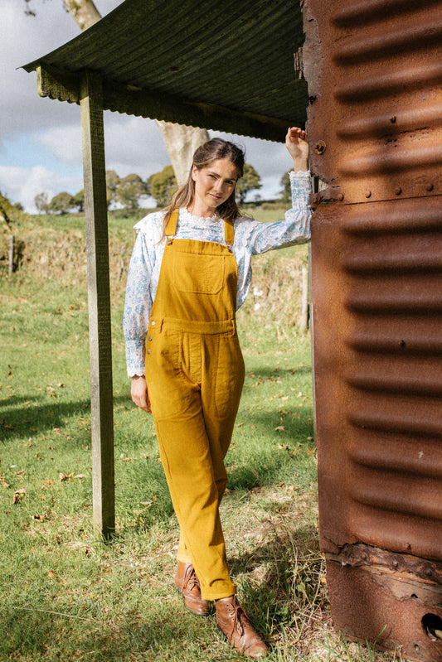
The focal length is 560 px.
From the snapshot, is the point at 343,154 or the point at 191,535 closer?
the point at 343,154

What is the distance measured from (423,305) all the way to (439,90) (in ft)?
2.64

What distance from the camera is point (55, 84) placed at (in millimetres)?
3590

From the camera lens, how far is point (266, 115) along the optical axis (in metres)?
5.07

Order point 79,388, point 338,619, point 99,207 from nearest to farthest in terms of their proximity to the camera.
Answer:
point 338,619
point 99,207
point 79,388

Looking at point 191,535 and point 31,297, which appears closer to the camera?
point 191,535

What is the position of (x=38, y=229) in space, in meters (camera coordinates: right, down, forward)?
(-6.25, -3.47, 19.25)

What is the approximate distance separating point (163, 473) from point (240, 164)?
9.29 feet

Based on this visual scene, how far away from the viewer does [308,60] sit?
2381 mm

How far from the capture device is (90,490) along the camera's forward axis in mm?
4633

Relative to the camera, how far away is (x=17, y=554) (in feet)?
11.9

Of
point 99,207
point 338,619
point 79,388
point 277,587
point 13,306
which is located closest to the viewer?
point 338,619

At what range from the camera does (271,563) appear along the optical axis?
331cm

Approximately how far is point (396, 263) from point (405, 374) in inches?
17.4

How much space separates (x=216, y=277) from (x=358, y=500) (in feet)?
4.13

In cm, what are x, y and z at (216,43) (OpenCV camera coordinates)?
(-3, -179, 349)

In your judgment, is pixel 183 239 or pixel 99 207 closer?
pixel 183 239

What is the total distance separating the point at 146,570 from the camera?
3.42 metres

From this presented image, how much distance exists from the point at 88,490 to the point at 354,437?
2899 mm

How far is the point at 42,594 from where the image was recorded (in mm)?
3203

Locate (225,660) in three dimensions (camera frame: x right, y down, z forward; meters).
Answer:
(0.02, 1.51, 2.57)

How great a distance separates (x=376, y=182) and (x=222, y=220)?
95 cm

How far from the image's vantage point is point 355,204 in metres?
2.33
